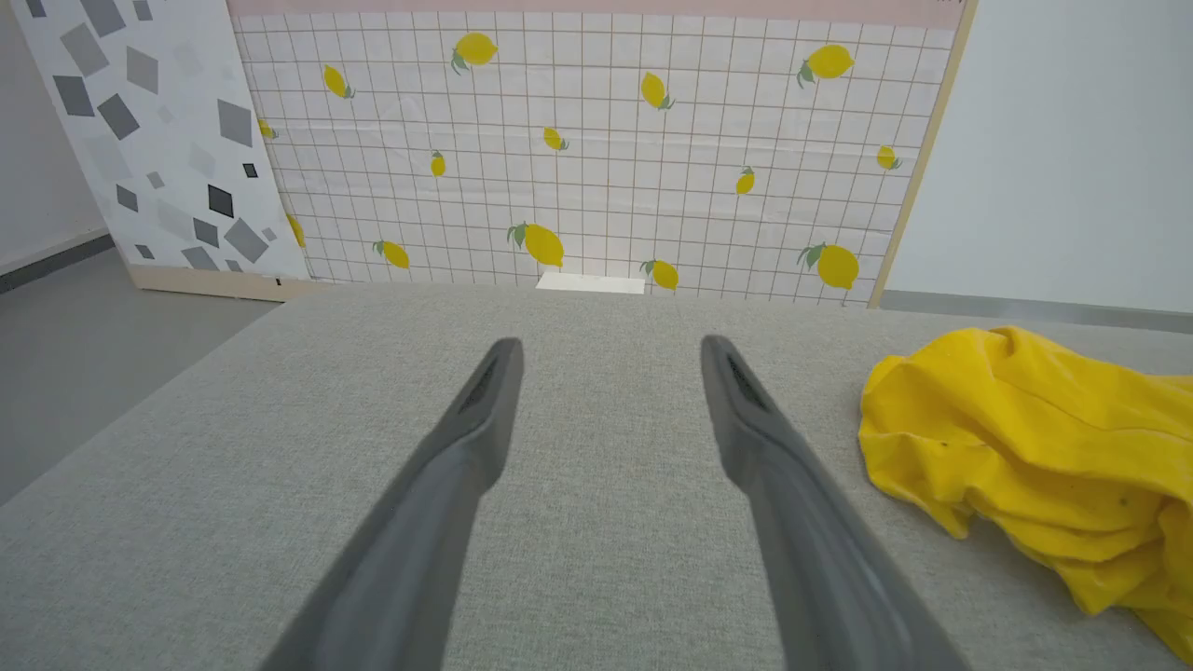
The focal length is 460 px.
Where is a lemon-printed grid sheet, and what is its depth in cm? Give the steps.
Position in the image: (690, 143)
Edges: (274, 137), (914, 167)
Size in the image = √((914 − 274)² + (167 − 137)²) = 641 px
Actual size ≈ 119.4 cm
Distance = focal length × actual size ÷ size in the image = 460 × 119.4 ÷ 641 = 85.7 cm
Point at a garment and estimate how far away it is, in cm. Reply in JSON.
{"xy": [1021, 434], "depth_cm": 19.7}
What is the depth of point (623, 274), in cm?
94.2
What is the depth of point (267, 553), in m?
0.200
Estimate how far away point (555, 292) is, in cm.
43.3
